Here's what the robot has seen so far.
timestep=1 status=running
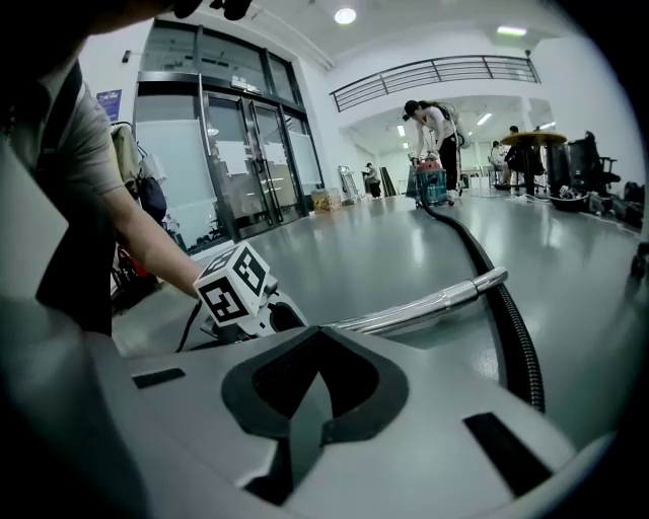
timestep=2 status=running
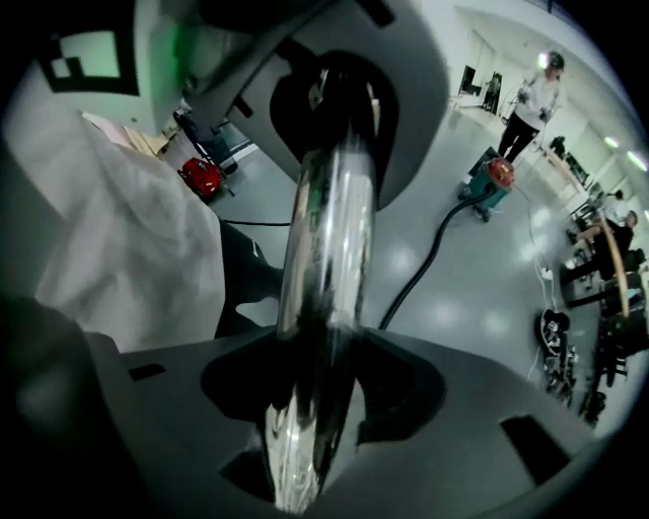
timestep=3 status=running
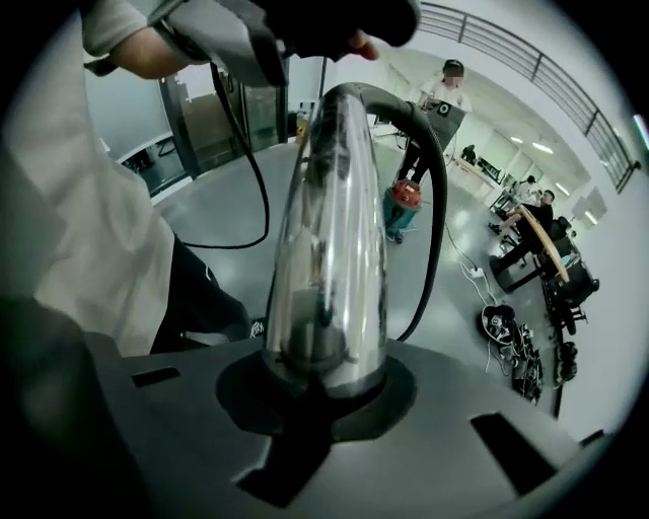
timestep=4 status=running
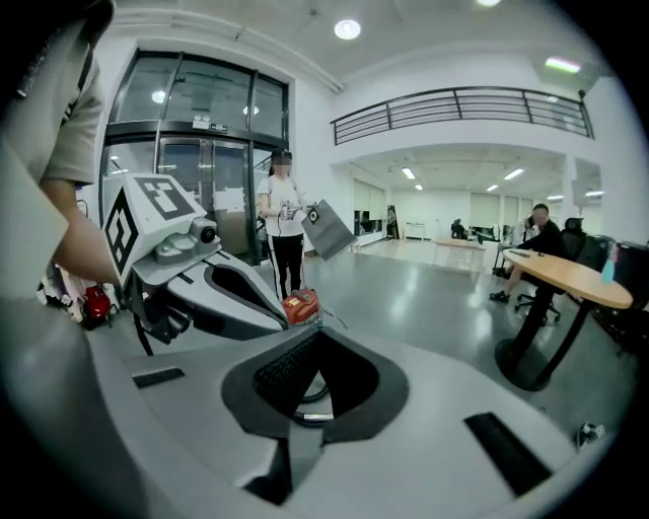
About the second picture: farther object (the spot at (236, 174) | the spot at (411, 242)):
spot at (236, 174)
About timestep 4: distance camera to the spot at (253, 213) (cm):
285
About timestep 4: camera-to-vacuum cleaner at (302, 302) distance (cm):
93
